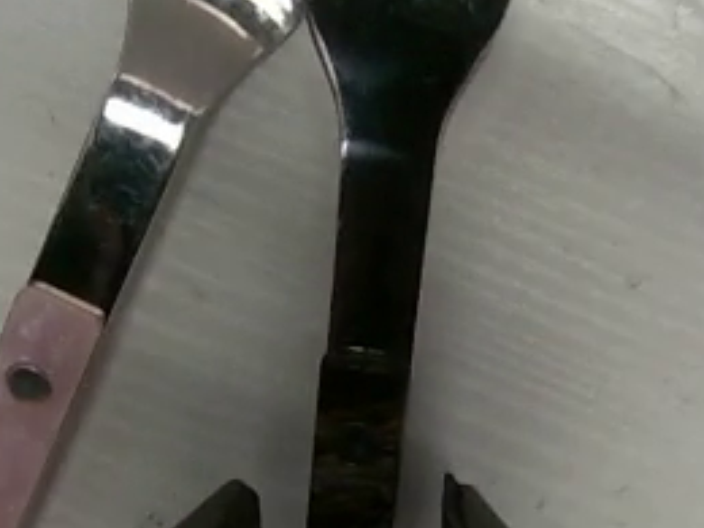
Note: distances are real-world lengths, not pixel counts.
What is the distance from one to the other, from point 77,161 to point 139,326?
0.023m

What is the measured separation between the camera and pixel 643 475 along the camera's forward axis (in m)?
0.146

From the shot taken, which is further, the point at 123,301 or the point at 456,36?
the point at 123,301

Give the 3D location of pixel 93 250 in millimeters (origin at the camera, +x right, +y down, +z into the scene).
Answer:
(-33, -1, 137)

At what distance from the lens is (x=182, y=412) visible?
5.80 inches

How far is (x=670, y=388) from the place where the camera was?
0.468 feet

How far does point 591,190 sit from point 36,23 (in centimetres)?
7.2

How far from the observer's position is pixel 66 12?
0.135 metres

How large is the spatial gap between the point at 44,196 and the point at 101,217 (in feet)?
0.034

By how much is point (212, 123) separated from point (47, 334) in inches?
1.37

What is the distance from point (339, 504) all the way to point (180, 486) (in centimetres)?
2.5

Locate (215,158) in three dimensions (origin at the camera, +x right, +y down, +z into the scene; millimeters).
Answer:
(-17, -13, 139)

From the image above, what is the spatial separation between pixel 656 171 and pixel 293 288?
1.94 inches

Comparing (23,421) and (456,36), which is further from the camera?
(23,421)

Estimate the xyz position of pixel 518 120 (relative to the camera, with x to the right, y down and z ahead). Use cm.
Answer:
(2.1, -1.8, 13.6)

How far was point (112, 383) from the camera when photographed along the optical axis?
14.6 centimetres

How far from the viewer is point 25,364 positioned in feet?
0.462

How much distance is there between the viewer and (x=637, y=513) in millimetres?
147

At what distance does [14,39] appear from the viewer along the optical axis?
137 millimetres

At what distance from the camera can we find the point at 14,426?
143mm
